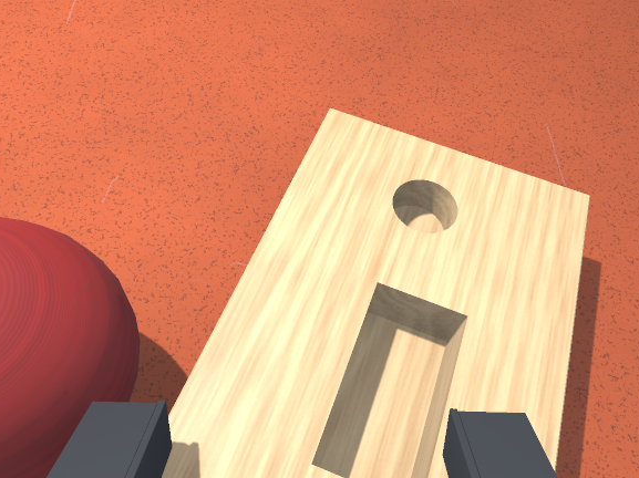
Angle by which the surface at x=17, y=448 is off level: 63°
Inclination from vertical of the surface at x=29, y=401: 40°
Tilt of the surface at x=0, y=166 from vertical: 90°
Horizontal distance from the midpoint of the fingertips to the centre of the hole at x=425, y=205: 81 mm
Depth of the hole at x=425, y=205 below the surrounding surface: 14 mm
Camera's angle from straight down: 34°
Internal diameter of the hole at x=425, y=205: 21 mm
